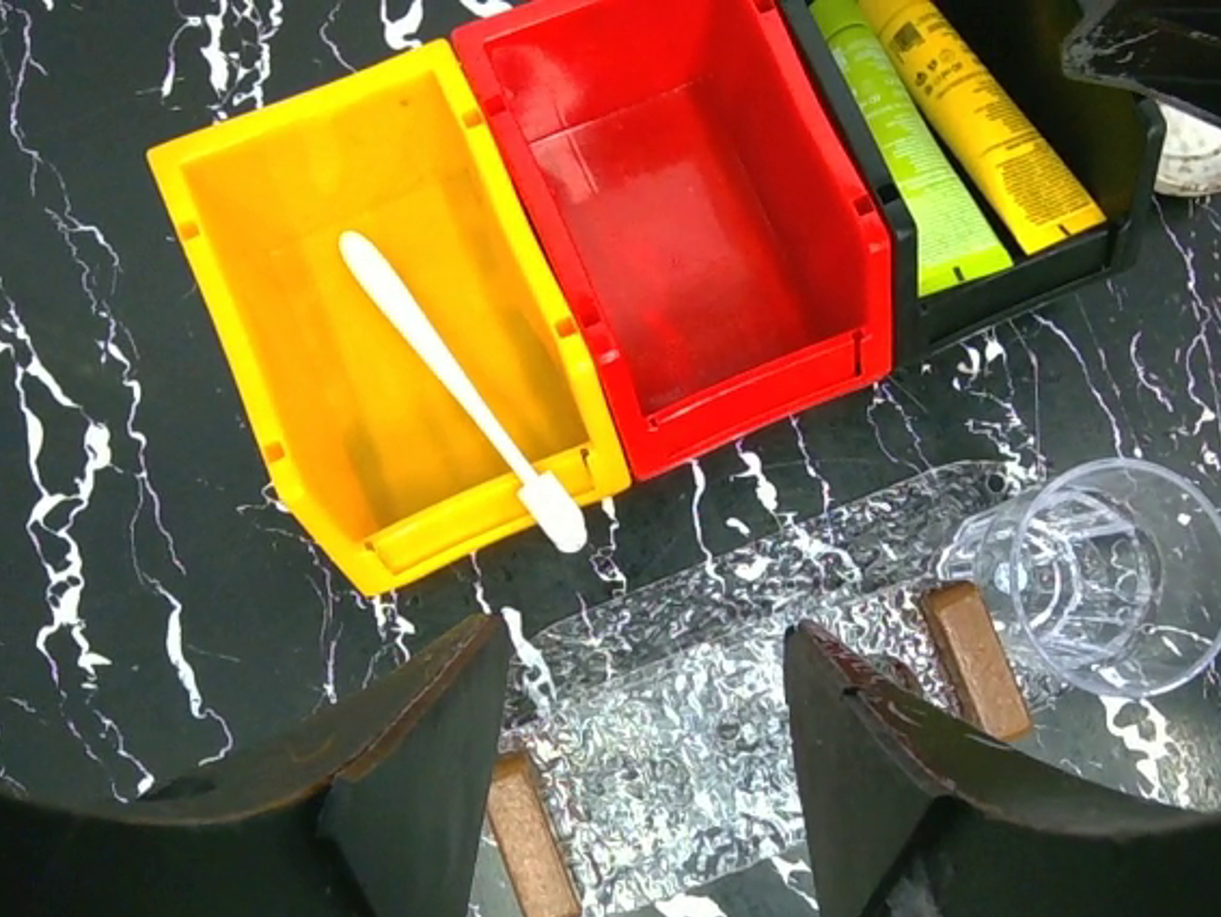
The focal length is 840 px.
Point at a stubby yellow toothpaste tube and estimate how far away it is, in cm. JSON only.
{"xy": [1045, 206], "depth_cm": 35.5}
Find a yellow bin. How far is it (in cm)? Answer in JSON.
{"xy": [382, 152], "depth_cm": 34.1}
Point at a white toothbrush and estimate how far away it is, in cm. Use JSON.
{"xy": [542, 495], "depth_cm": 32.3}
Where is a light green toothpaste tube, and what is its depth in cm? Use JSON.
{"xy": [958, 247], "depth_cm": 35.0}
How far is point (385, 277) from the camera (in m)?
0.368
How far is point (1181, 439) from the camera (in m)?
0.394
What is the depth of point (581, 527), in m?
0.323
